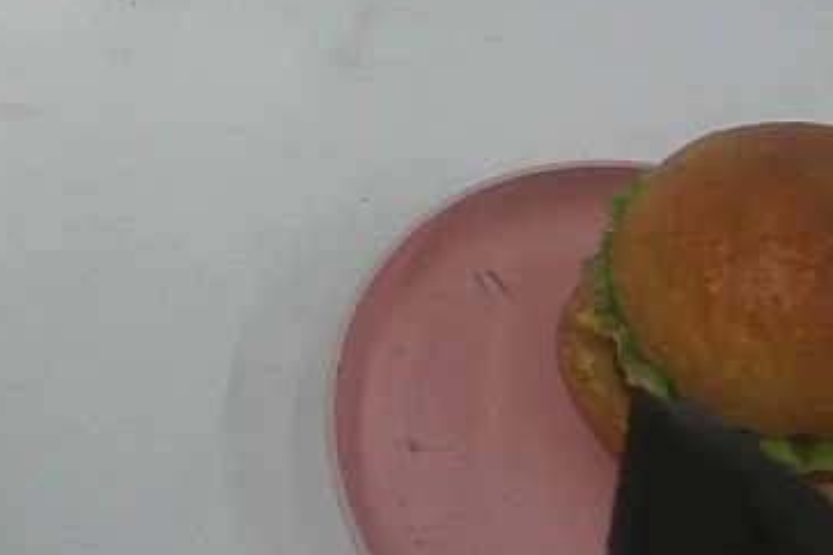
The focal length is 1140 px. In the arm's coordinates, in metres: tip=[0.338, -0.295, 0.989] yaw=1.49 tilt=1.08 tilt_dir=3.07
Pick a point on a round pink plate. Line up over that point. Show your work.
Round pink plate: pixel (473, 473)
Where the gripper would land: below the picture
Error right in the picture ≈ 0.065 m
Error up in the picture ≈ 0.116 m
Picture right, in the arm's axes = (cos(yaw), sin(yaw)) = (cos(1.49), sin(1.49)) = (0.081, 0.997)
Picture up, in the arm's axes = (-sin(yaw), cos(yaw)) = (-0.997, 0.081)
Move = error right × picture right + error up × picture up = 0.065 × (0.081, 0.997) + 0.116 × (-0.997, 0.081) = (-0.110, 0.074) m
New position = tip + move = (0.338, -0.295) + (-0.110, 0.074) = (0.228, -0.221) m
Length of the move = √((-0.110)² + 0.074²) = 0.133 m
Lined up before moving (within 0.02 m)? 0.133 ≥ 0.02, so no
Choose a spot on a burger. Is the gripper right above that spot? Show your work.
Burger: pixel (783, 278)
Where the gripper would land: below the picture
Error right in the picture ≈ 0.129 m
Error up in the picture ≈ 0.118 m
Picture right, in the arm's axes = (cos(yaw), sin(yaw)) = (cos(1.49), sin(1.49)) = (0.081, 0.997)
Picture up, in the arm's axes = (-sin(yaw), cos(yaw)) = (-0.997, 0.081)
Move = error right × picture right + error up × picture up = 0.129 × (0.081, 0.997) + 0.118 × (-0.997, 0.081) = (-0.107, 0.138) m
New position = tip + move = (0.338, -0.295) + (-0.107, 0.138) = (0.231, -0.157) m
Length of the move = √((-0.107)² + 0.138²) = 0.175 m
Lined up (within 0.02 m)? 0.175 ≥ 0.02, so no
